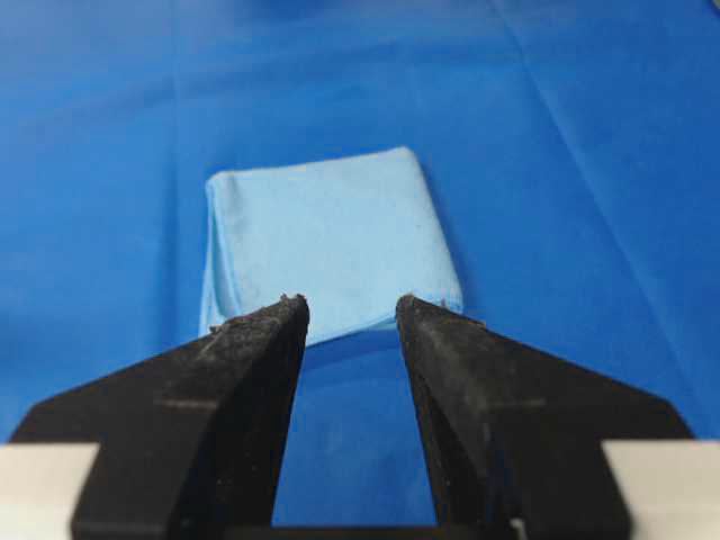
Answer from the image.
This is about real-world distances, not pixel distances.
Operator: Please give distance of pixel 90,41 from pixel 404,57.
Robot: Approx. 290 mm.
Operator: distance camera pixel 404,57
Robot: Approx. 609 mm.
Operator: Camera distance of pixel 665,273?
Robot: Approx. 435 mm.
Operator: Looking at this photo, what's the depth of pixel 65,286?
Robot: Approx. 464 mm.
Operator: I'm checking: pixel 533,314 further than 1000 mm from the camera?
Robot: No.
